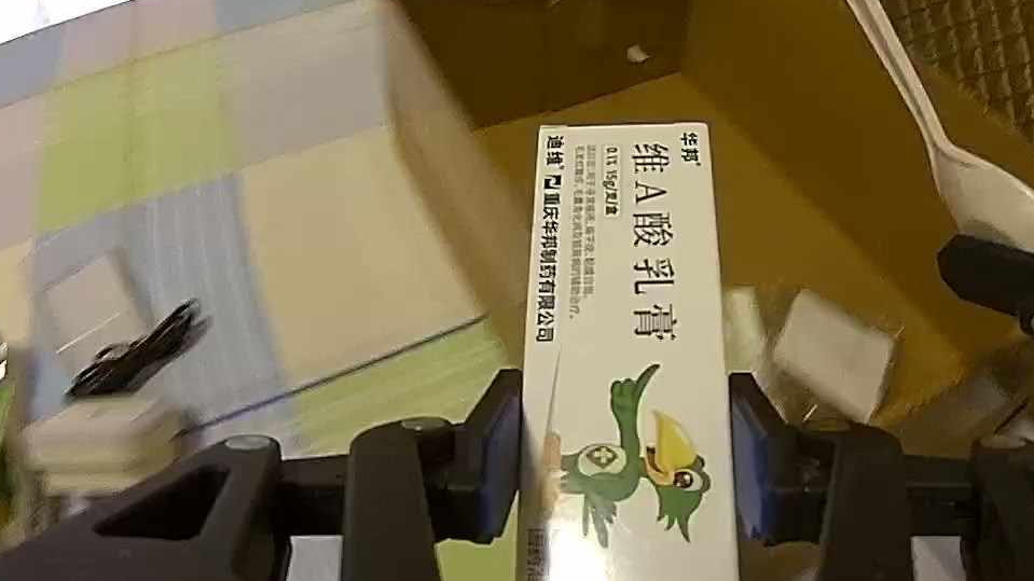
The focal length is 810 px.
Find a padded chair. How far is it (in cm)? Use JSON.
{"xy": [1004, 3], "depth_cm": 73.7}
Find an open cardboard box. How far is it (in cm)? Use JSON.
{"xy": [756, 68], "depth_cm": 49.0}
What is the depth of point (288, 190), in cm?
45.5
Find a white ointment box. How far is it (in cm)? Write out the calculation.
Location: (632, 327)
Opposite edges: (523, 369), (725, 366)
Size in the image = √((725 - 523)² + (369 - 366)²) = 202 px
Actual size ≈ 3.6 cm
Depth = focal length · actual size / size in the image = 810 · 3.6 / 202 = 14.4 cm
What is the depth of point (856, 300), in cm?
42.9
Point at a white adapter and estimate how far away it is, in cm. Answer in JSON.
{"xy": [98, 434], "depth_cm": 26.8}
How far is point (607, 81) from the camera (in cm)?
53.5
